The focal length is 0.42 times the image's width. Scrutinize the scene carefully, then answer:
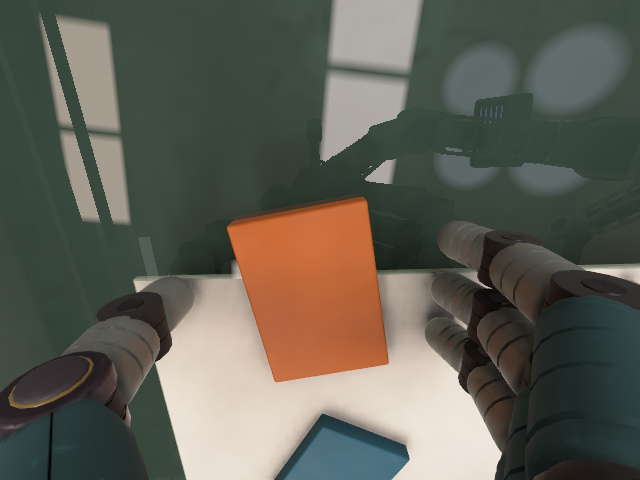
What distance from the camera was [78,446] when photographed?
0.083 metres

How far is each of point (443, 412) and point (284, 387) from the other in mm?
144

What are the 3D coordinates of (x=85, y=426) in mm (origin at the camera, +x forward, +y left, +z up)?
(89, 73, -58)

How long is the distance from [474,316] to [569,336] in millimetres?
91

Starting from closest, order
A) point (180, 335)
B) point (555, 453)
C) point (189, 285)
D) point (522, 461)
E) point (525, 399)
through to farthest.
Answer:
point (555, 453) → point (522, 461) → point (525, 399) → point (189, 285) → point (180, 335)

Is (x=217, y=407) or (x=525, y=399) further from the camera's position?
(x=217, y=407)

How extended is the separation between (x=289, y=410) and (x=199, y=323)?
0.112 m

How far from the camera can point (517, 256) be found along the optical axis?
131 millimetres

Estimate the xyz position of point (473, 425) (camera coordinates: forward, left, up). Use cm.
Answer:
(26.1, -14.0, -16.9)

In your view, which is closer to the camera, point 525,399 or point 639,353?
point 639,353

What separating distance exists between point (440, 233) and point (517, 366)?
0.085 meters

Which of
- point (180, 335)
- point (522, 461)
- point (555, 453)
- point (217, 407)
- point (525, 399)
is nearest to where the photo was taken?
point (555, 453)

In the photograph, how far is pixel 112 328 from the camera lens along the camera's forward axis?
0.137 m

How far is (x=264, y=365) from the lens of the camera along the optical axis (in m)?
0.234

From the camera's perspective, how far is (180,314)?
180mm

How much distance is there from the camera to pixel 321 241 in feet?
0.603

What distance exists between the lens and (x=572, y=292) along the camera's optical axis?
95 mm

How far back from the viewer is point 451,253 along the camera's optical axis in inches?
6.98

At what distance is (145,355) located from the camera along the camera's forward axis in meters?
0.139

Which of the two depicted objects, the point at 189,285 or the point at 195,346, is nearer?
the point at 189,285

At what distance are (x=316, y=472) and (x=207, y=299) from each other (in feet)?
0.621

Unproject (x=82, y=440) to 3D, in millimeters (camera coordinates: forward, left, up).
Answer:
(85, 70, -59)

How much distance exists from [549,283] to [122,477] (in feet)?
0.501
